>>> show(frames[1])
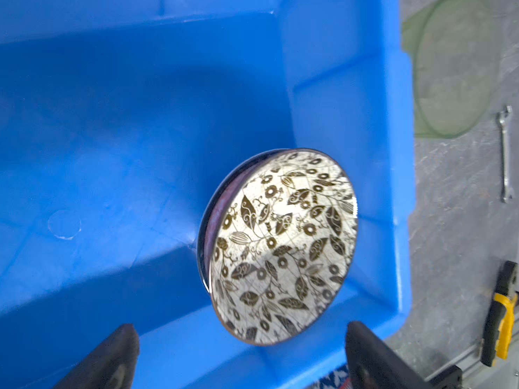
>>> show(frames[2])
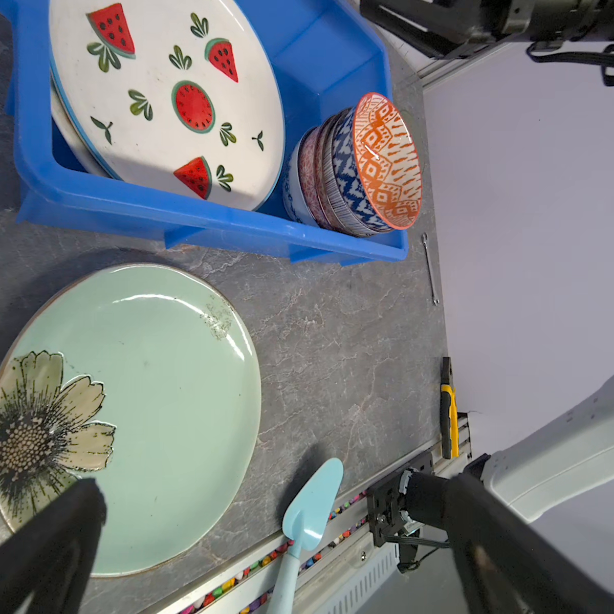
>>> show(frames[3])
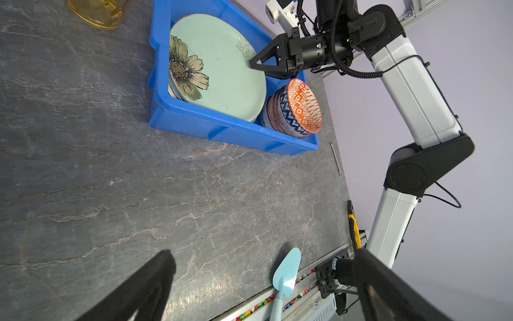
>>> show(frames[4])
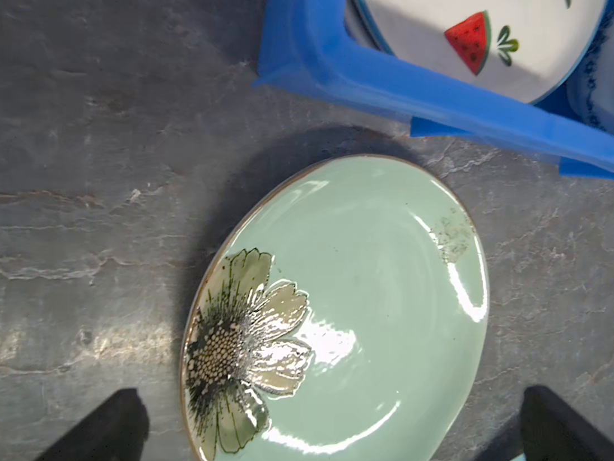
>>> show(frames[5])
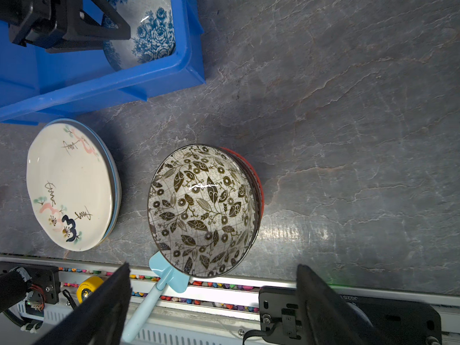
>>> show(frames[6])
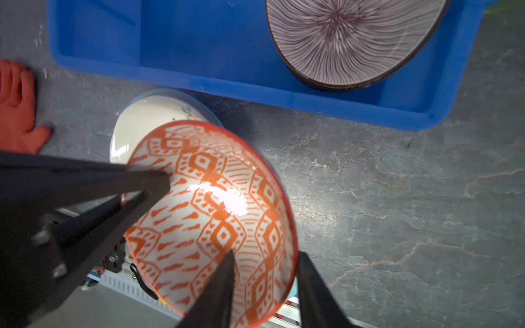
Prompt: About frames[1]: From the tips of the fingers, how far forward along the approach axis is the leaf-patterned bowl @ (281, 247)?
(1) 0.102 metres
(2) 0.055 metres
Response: 1

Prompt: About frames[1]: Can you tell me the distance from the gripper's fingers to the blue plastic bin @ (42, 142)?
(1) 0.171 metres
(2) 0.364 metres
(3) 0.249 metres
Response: 1

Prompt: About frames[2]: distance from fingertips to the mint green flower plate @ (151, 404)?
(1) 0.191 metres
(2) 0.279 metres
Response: 1

